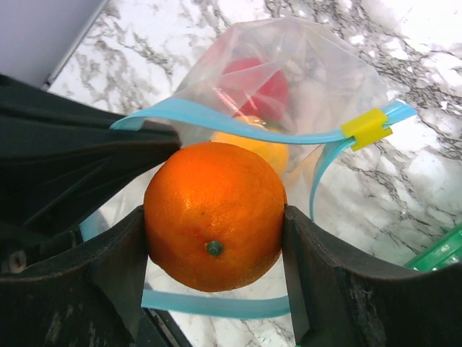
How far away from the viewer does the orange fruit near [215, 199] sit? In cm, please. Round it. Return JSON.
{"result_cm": 12}
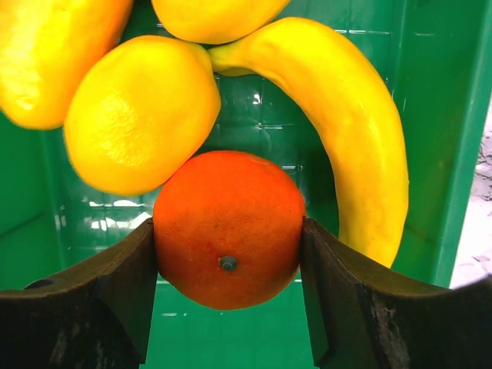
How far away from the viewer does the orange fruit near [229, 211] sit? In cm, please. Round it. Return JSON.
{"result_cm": 12}
